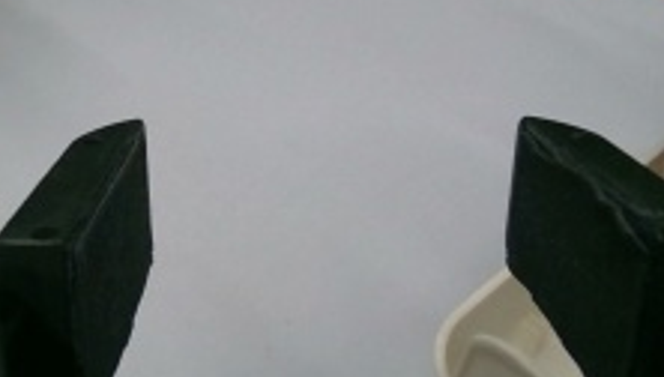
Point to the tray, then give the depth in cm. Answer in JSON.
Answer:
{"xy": [506, 357], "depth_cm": 15.0}

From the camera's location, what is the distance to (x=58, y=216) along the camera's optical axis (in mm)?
69

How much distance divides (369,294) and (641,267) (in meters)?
0.203

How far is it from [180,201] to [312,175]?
0.064 metres

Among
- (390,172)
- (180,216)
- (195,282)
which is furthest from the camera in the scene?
(390,172)

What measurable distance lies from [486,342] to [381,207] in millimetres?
154

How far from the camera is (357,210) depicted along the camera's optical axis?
30.1cm

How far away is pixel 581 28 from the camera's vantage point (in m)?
0.415

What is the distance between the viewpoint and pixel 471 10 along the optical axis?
428 millimetres

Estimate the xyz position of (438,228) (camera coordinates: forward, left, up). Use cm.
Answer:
(29.7, -4.6, -1.7)

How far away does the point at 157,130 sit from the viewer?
335mm

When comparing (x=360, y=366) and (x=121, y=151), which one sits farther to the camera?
(x=360, y=366)

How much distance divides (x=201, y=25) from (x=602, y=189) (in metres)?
0.361

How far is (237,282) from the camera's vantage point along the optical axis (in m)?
0.272

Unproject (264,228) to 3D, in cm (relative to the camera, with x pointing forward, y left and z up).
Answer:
(29.3, 3.1, -1.8)

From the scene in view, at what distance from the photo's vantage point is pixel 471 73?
1.242 ft

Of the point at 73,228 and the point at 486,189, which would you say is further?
the point at 486,189

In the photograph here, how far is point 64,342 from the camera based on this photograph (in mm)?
67
